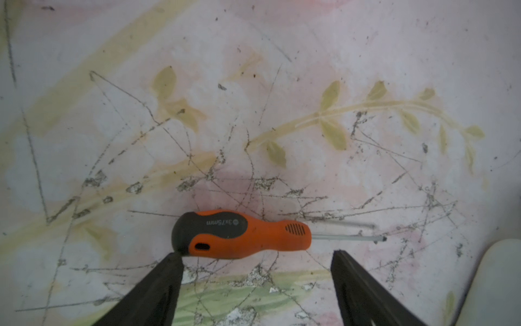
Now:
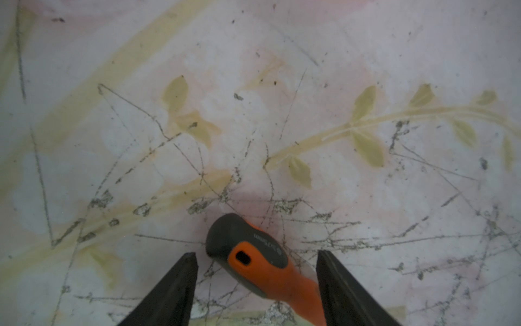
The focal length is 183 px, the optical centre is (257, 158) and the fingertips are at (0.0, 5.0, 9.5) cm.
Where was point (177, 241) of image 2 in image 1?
[168, 215]
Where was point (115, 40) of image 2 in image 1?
[106, 30]
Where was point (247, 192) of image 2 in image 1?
[231, 172]
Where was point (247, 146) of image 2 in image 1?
[230, 131]
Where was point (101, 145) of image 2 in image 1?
[94, 128]
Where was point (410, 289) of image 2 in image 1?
[367, 251]
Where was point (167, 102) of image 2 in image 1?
[157, 89]
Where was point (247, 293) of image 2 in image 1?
[231, 260]
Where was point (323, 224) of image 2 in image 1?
[296, 198]
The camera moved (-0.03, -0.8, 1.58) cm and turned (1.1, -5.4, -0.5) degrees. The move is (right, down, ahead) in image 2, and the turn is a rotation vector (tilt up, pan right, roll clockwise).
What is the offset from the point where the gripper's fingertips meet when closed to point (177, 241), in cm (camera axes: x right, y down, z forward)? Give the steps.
Match in image 1: (168, 215)
Lens distortion: small
With the camera's turn undone = (168, 215) rotated by (-1.1, 5.4, 0.5) degrees = (188, 216)
Shift in y = 216 - 241 = -25 px
Pixels from centre = 216 - 158 = 58 px
Depth = (focal length · move down - pixels from centre · move ahead) / shift = (183 · (-0.8) - 58 · 1.58) / (-25) = (-146.4 - 91.64) / (-25) = -238.04 / (-25) = 9.5 cm
Right of the camera ≈ -4.1 cm
Down from the camera ≈ 4.0 cm
From the fingertips = (right, down, depth) - fingertips = (-4.1, 4.0, 9.5) - (0.0, 5.0, 9.5) = (-4.1, -1.0, 0.0) cm
Between the fingers? maybe
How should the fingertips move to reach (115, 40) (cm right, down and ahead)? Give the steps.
Match in image 1: (106, 30)
Lens distortion: small
With the camera's turn undone = (106, 30) rotated by (-1.1, 5.4, 0.5) degrees = (136, 42)
Shift in x = 136 - 115 = 21 px
Pixels from centre = 136 - 257 = -121 px
Depth = (focal length · move right - pixels from centre · move ahead) / shift = (183 · (-0.03) - (-121) · 1.58) / 21 = (-5.49 - (-191.18)) / 21 = 185.69 / 21 = 8.8 cm
Right of the camera ≈ -6.9 cm
Down from the camera ≈ -5.4 cm
From the fingertips = (right, down, depth) - fingertips = (-6.9, -5.4, 8.8) - (0.0, 5.0, 9.5) = (-6.9, -10.4, -0.7) cm
Between the fingers? no
